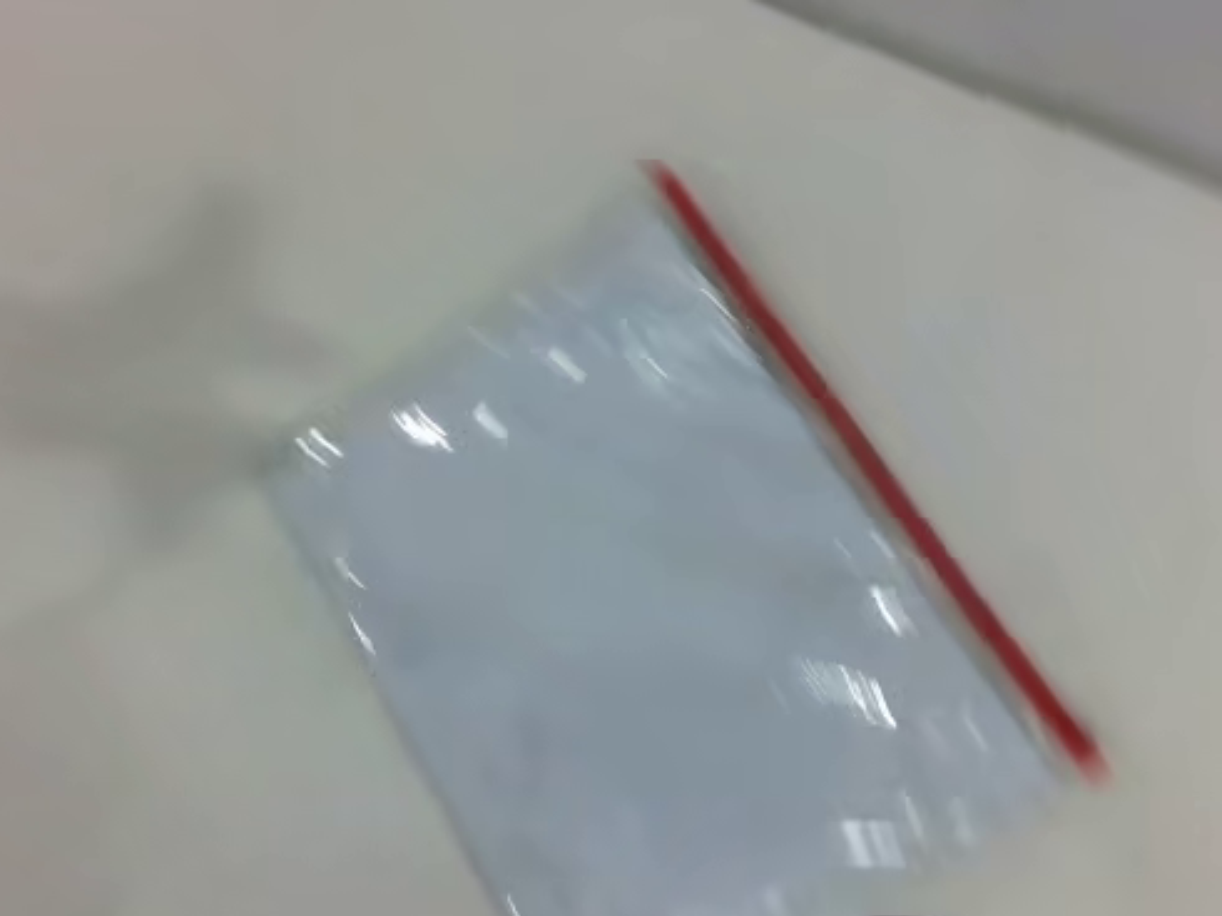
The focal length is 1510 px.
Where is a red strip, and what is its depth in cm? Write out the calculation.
Location: (750, 299)
Endpoints: (649, 164), (1100, 775)
Size in pixels = sqrt((1100 - 649)^2 + (775 - 164)^2) = 759 px
True size: about 33.9 cm
Depth = focal length * true size / size in pixels = 1510 * 33.9 / 759 = 67.4 cm
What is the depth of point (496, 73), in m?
0.74
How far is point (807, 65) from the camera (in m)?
0.71
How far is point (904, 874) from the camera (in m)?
0.59
